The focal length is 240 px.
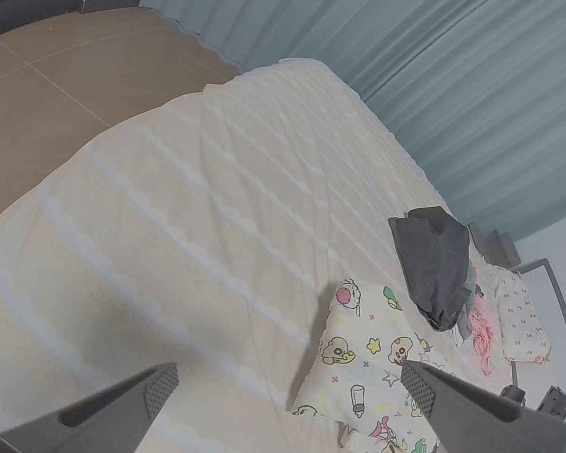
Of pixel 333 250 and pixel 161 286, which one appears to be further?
pixel 333 250

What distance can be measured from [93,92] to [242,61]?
38.88 inches

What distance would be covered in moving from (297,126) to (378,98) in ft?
3.50

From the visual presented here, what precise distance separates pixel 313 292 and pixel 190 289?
0.547 feet

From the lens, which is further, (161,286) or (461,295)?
(461,295)

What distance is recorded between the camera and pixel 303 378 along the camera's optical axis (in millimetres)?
243

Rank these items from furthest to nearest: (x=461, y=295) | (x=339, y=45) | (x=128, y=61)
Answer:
(x=339, y=45)
(x=128, y=61)
(x=461, y=295)

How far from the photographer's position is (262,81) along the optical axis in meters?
0.56

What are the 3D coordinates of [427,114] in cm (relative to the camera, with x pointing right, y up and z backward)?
(86.0, 69.1, -124.5)

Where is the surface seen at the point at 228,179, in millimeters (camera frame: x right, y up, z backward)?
(-76, 67, -329)

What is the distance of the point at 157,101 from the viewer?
0.90 metres

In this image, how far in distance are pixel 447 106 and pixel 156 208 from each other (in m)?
1.60

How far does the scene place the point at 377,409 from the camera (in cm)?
21.4

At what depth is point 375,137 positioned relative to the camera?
2.954 feet

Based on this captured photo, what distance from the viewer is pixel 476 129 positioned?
117.7 centimetres

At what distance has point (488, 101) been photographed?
1.04 metres

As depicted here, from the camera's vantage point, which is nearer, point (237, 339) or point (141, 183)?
point (237, 339)

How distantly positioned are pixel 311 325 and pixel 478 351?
789mm

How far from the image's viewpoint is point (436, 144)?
1.34 m

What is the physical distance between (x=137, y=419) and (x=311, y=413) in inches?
9.35

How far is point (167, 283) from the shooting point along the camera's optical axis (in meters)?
0.21

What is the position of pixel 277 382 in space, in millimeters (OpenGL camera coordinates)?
(-6, -166, -224)

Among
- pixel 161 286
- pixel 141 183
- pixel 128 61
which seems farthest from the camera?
pixel 128 61
